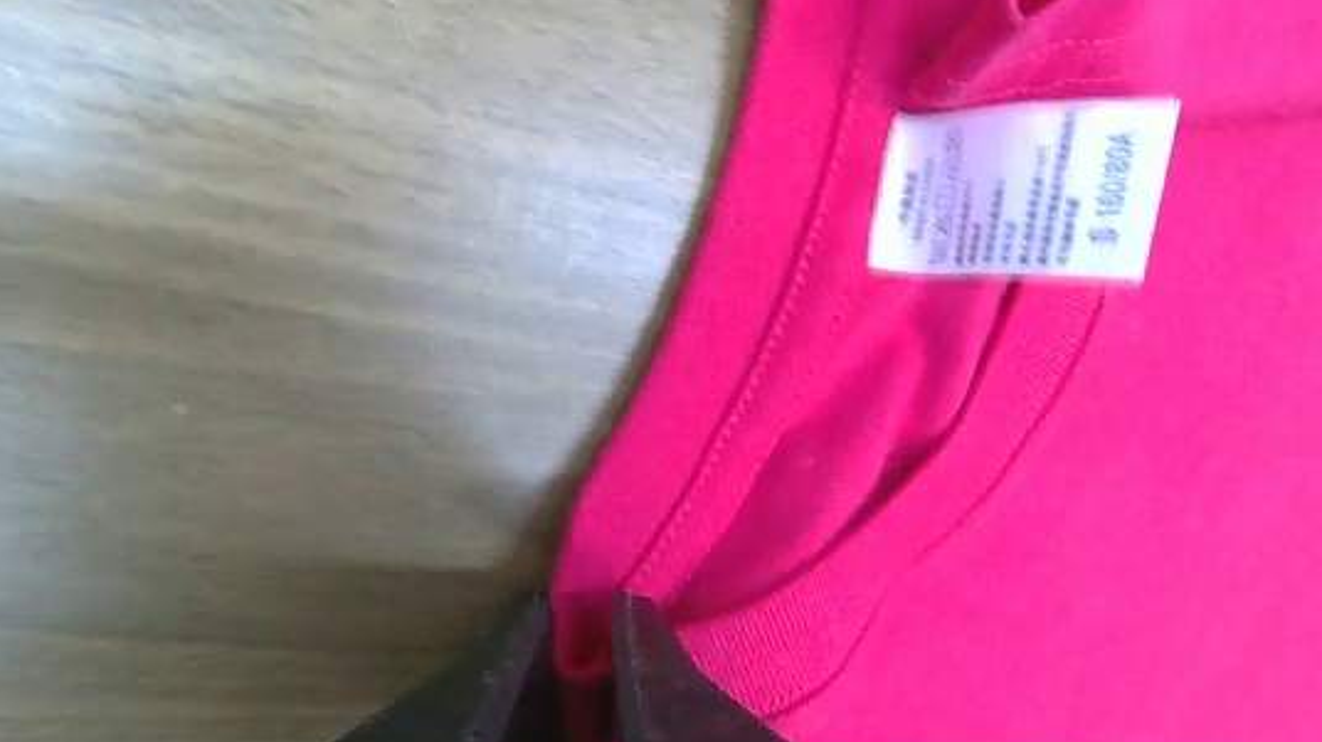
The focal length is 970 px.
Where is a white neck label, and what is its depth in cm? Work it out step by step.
Location: (1019, 188)
Endpoints: (878, 182), (1162, 192)
Size in pixels = sqrt((1162 - 878)^2 + (192 - 182)^2) = 284 px
True size: about 4.0 cm
Depth = focal length * true size / size in pixels = 970 * 4.0 / 284 = 13.7 cm
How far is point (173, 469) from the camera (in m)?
0.124
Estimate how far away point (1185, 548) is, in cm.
20.9
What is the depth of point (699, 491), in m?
0.151
